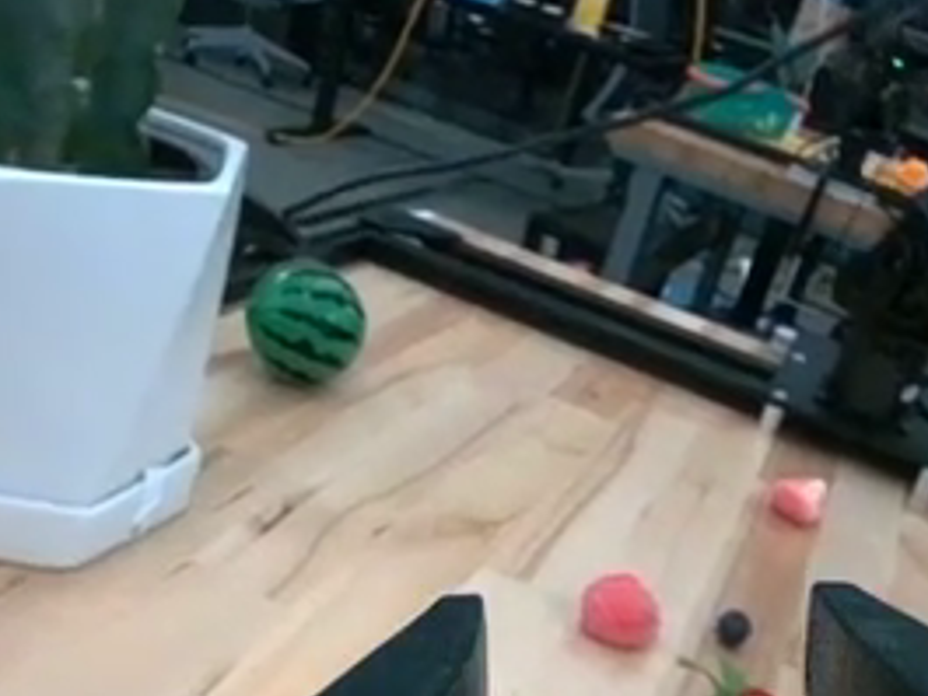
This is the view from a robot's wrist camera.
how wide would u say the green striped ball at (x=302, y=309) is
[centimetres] 6.2 centimetres
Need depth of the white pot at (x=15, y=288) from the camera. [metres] 0.342 metres
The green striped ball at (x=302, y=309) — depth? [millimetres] 571 millimetres
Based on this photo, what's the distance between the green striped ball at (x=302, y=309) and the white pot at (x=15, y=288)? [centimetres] 23.3 centimetres
